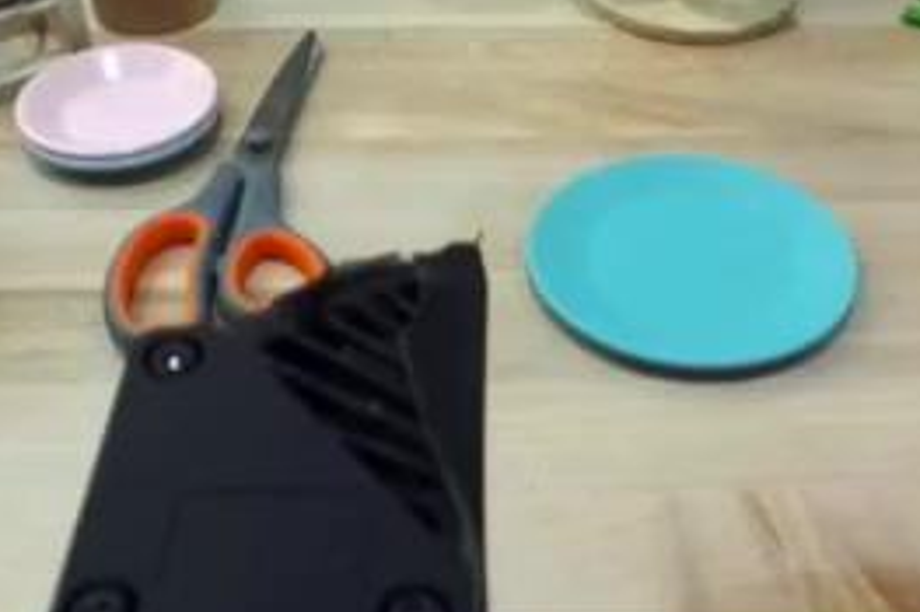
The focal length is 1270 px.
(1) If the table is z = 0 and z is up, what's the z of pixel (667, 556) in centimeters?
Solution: approximately 0.0 cm
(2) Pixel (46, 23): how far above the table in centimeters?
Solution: approximately 1.7 cm
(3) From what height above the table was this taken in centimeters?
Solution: approximately 29.5 cm
